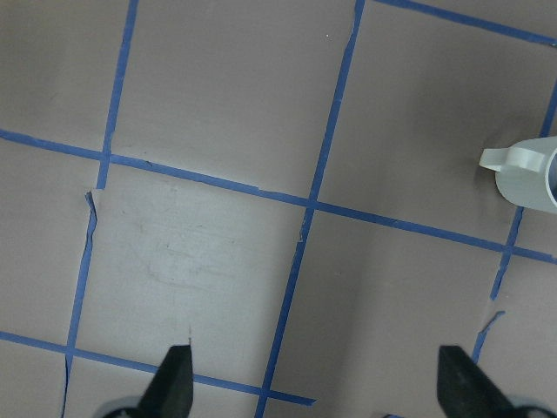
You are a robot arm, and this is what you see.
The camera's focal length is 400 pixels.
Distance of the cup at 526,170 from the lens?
about 39.5 cm
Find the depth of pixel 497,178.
about 46.0 cm
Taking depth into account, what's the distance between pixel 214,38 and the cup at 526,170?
about 35.0 cm
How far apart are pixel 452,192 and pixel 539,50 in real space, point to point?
about 18.3 cm
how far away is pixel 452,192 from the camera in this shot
about 46.6 cm
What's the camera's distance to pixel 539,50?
about 44.8 cm
